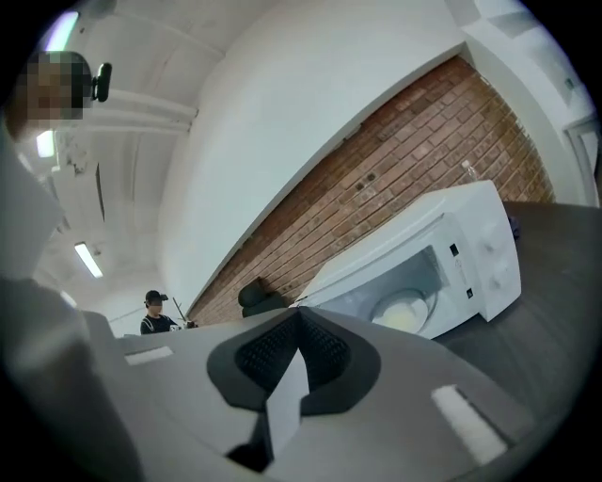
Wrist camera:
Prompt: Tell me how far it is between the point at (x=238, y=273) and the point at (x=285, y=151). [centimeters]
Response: ~109.3 cm.

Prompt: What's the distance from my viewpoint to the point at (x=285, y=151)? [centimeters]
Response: ~65.7 cm.

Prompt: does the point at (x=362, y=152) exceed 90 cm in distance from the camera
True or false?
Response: False.

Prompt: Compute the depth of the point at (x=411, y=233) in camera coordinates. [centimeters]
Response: ~21.1 cm.

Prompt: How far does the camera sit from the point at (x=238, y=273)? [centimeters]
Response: ~124.6 cm.

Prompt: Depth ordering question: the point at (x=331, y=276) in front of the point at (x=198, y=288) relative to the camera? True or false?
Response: True.

